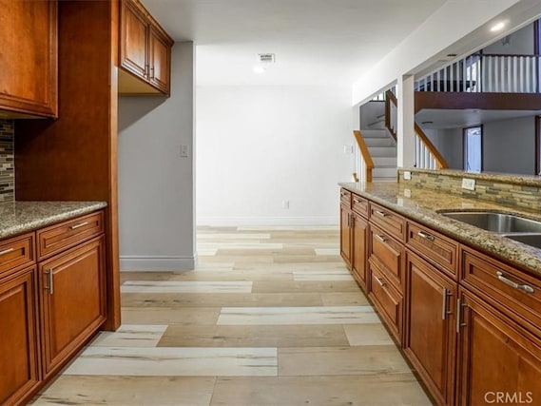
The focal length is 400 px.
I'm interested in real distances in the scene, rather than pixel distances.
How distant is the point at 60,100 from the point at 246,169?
13.3 feet

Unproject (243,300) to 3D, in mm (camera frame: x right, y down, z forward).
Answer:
(-201, 740, 3031)

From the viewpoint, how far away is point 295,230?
19.5ft

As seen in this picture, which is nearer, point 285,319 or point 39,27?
point 39,27

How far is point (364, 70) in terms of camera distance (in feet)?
16.7

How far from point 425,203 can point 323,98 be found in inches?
168

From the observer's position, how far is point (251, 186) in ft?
20.8

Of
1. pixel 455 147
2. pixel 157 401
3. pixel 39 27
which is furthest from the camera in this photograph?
pixel 455 147

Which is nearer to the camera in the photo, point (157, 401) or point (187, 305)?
point (157, 401)

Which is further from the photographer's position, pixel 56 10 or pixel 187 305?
pixel 187 305

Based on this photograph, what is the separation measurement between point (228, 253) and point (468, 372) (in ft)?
11.2

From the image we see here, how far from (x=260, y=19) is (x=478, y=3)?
1589 mm

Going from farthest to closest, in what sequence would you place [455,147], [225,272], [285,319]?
1. [455,147]
2. [225,272]
3. [285,319]

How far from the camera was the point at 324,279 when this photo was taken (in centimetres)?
357

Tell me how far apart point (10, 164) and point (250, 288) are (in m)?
1.91

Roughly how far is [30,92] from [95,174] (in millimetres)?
533

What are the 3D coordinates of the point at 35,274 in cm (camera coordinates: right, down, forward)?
(-100, 30, 171)

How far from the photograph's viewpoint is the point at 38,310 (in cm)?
173

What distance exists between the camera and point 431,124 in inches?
380

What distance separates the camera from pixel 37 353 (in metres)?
1.72

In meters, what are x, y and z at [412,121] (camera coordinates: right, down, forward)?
(1.43, -0.82, 4.02)

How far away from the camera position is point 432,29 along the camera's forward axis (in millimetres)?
3188

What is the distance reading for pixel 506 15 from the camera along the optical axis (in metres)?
2.37
